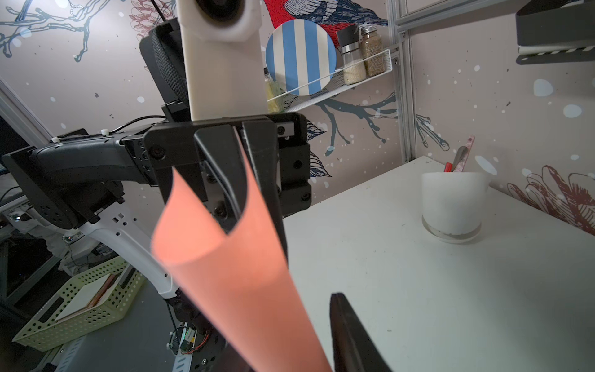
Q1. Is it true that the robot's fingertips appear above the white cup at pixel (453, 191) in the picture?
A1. No.

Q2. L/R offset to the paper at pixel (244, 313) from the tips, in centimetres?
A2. For the paper at pixel (244, 313): 1.6 centimetres to the left.

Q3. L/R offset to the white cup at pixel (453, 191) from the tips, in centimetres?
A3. For the white cup at pixel (453, 191): 29.3 centimetres to the right.

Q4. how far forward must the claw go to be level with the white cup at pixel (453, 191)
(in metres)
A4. 0.290 metres in the pointing direction.

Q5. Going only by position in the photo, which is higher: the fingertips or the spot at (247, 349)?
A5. The fingertips are higher in the photo.

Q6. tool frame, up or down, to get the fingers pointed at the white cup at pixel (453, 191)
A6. For pointing at the white cup at pixel (453, 191), the required vertical shift in the tool frame is down.

